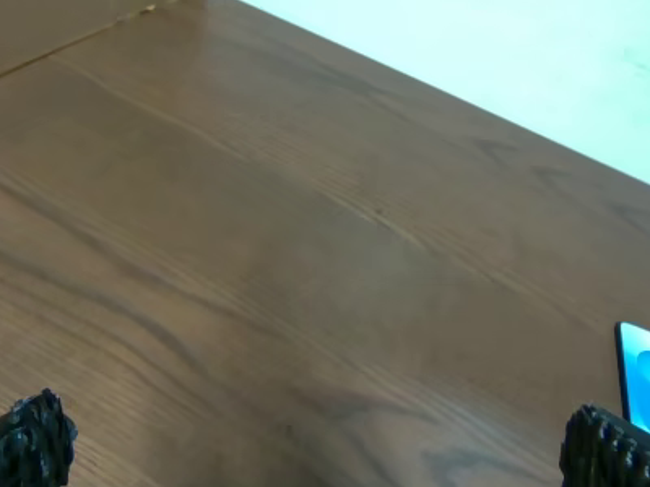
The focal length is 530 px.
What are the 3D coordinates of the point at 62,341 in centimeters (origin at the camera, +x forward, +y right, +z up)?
(39.3, -19.8, -7.4)

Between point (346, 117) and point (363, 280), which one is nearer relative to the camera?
point (363, 280)

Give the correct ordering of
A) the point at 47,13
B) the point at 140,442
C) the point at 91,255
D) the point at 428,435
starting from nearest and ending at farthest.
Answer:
the point at 140,442, the point at 428,435, the point at 91,255, the point at 47,13

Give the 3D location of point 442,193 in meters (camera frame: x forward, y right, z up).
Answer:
(0.632, 0.140, 0.059)

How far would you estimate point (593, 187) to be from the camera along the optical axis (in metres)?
0.72

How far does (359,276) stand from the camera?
51.0 cm

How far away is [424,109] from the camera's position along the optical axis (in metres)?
0.76

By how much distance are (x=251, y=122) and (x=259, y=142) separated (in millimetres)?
38

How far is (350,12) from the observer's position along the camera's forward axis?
0.80 metres

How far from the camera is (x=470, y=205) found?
0.63 m

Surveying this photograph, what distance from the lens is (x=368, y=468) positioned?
0.38m

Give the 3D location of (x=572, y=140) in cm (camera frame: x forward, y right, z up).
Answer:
(77.4, 36.1, 15.0)

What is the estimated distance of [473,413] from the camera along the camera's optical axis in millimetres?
437

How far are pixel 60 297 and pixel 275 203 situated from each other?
22.4cm

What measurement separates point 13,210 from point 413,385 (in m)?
0.38

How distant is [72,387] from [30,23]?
448mm

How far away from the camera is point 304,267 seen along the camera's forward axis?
0.50 m

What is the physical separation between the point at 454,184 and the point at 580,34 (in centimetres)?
27.0

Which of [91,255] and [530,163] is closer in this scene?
[91,255]

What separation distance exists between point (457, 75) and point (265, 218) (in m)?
0.42

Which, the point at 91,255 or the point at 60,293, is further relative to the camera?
the point at 91,255

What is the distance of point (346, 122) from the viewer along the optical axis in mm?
684

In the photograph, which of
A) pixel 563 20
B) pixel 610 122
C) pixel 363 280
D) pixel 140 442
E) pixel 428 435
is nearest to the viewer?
pixel 140 442
